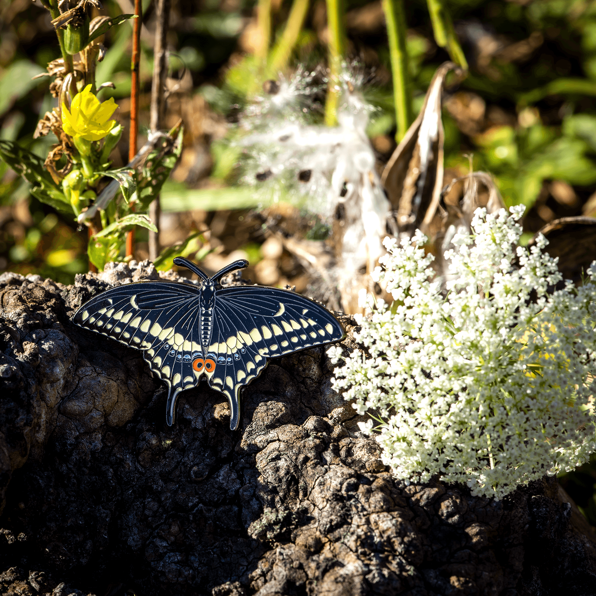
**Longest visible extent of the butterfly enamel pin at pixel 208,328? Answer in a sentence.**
The actual length of the butterfly enamel pin at pixel 208,328 is close to 2.1 in.

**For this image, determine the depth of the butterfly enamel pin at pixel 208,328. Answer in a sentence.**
The photo places the butterfly enamel pin at pixel 208,328 at a depth of 5.8 in.

